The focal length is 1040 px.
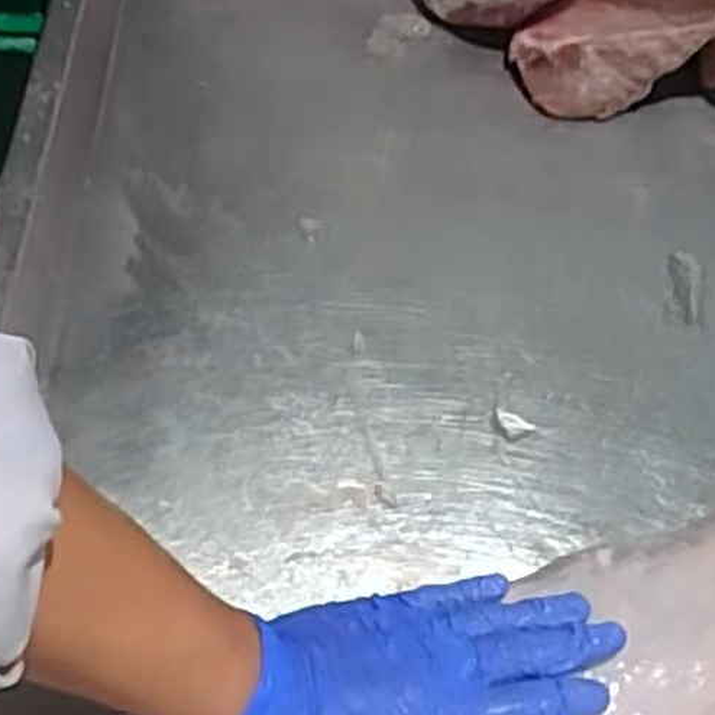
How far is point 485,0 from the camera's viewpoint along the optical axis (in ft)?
2.670

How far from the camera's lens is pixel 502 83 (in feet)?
2.687

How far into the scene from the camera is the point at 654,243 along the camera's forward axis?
72.9 cm

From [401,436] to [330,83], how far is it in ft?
1.015

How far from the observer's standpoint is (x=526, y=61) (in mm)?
815

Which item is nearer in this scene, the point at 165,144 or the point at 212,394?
the point at 212,394

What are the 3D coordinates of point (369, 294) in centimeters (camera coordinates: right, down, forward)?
(0.8, -4.1, 67.4)

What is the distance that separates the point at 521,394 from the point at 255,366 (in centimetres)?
16.6

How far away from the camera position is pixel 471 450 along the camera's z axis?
619 mm

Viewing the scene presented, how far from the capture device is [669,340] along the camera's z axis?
0.683 m

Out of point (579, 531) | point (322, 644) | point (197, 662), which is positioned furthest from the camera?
point (579, 531)

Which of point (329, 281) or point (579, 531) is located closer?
point (579, 531)

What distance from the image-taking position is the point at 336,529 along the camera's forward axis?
58.1 cm

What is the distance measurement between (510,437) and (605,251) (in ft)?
0.576

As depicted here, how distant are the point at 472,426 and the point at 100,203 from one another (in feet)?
0.991

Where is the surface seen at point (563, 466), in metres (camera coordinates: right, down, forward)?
(0.121, 0.064, 0.619)

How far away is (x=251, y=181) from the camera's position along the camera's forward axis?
0.721m

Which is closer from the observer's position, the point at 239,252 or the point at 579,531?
the point at 579,531

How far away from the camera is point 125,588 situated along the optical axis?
0.386 m

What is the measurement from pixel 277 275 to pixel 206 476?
155mm

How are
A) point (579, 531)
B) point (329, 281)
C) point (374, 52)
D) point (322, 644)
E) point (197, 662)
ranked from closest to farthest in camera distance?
point (197, 662) → point (322, 644) → point (579, 531) → point (329, 281) → point (374, 52)

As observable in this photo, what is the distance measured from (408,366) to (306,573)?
0.499 ft

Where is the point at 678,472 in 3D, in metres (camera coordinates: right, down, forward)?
(0.189, 0.067, 0.623)
